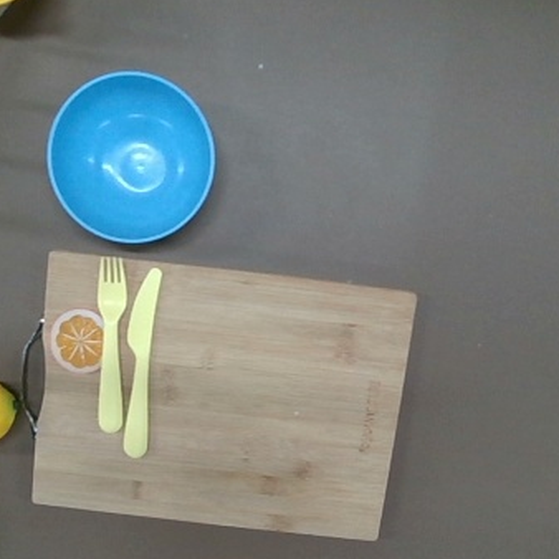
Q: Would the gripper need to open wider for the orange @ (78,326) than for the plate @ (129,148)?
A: no
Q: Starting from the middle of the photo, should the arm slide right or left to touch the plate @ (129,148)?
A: left
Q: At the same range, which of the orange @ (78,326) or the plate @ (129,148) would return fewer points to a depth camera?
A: the orange
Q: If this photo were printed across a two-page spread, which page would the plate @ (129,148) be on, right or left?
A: left
